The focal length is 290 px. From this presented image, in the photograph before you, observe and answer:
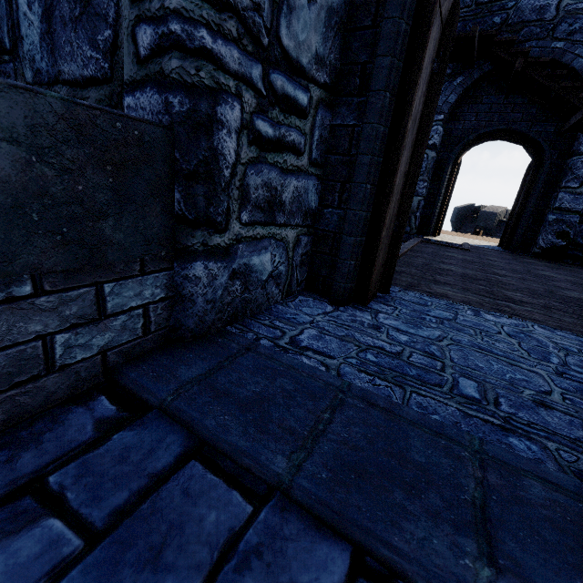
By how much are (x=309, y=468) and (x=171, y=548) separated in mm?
416

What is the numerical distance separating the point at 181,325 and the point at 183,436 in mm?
604

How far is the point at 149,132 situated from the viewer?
1.12m

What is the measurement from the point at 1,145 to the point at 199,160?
641mm

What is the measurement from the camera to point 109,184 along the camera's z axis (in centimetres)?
104

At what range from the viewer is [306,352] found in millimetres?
1601

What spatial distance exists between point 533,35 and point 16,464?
10.1 m

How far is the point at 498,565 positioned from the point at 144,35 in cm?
210

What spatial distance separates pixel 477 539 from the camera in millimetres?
793

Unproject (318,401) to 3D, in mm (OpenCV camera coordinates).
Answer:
(113, 463, 1229)

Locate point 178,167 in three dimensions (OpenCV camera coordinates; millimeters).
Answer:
(-488, -535, 1255)

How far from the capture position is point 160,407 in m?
1.12

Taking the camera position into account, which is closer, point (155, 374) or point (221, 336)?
point (155, 374)

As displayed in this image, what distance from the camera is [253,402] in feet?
3.85

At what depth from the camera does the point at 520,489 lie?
96 centimetres

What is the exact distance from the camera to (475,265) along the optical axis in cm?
487

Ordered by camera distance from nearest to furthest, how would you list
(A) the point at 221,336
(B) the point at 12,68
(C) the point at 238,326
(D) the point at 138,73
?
(D) the point at 138,73
(A) the point at 221,336
(C) the point at 238,326
(B) the point at 12,68

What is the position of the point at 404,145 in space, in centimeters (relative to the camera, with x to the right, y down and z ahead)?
(78, -101, 201)

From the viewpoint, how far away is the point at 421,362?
5.47ft

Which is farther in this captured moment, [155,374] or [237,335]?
[237,335]

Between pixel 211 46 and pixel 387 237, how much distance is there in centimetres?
174

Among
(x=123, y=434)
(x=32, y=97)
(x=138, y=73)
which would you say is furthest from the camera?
(x=138, y=73)

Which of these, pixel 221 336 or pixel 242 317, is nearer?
pixel 221 336
